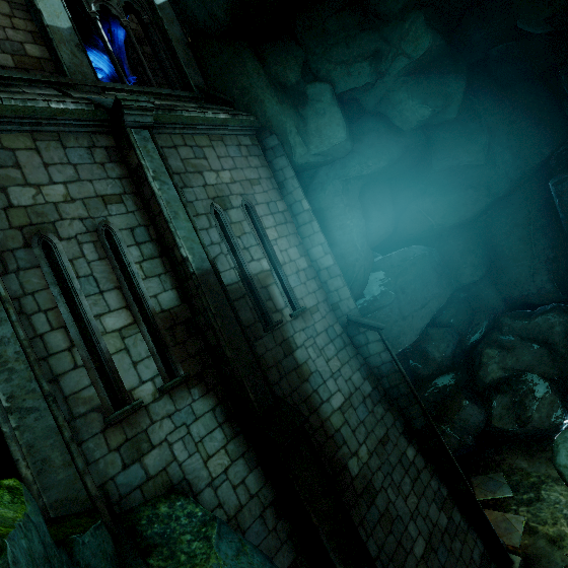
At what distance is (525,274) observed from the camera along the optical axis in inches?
527

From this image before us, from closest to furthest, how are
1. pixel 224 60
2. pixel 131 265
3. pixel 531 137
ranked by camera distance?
pixel 131 265 → pixel 224 60 → pixel 531 137

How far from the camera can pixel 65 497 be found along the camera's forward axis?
380 cm

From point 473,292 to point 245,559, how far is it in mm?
14209

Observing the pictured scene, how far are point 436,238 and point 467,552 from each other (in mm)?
10758

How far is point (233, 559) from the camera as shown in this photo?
3.99m

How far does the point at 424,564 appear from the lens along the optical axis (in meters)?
7.35

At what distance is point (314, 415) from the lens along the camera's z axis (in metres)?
7.20

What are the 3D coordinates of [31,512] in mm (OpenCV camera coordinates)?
(-2217, 2007, 2751)

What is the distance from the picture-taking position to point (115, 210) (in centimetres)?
580

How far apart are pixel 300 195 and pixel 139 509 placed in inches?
299

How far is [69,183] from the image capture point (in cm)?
543

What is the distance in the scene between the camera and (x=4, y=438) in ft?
11.8

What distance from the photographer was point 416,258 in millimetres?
13447

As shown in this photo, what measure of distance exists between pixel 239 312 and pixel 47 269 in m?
3.50

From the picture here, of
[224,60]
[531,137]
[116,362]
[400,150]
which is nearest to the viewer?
[116,362]

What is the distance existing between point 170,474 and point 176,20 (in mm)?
11502

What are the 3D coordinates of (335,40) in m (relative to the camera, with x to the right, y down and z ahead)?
(1.28, -6.21, 8.32)

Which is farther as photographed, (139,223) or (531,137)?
(531,137)

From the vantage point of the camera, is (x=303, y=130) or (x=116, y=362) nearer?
(x=116, y=362)

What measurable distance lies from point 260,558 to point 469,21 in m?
13.8

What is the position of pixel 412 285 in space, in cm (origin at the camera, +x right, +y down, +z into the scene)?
(504, 6, 1307)

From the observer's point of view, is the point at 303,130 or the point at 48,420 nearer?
the point at 48,420
